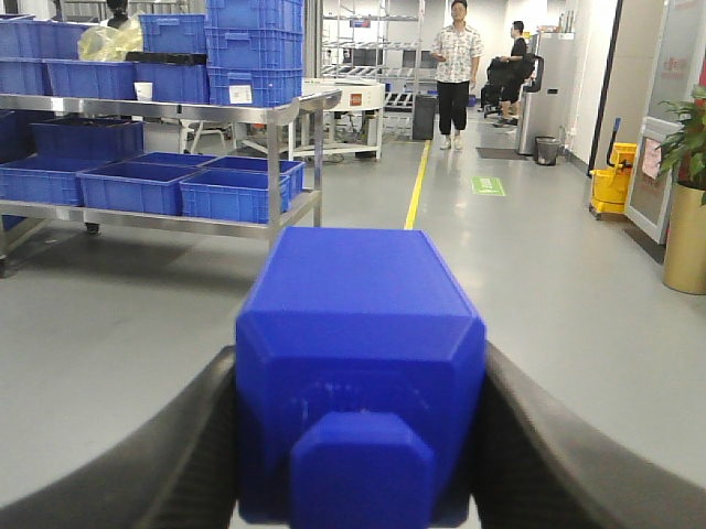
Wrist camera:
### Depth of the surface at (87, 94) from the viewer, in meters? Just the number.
2.327

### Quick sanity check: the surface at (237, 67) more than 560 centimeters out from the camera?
nope

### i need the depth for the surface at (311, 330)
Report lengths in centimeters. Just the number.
10.6

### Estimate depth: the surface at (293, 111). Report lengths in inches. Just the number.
85.6

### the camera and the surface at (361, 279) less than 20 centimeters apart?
yep

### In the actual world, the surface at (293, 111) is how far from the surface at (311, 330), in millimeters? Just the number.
2153

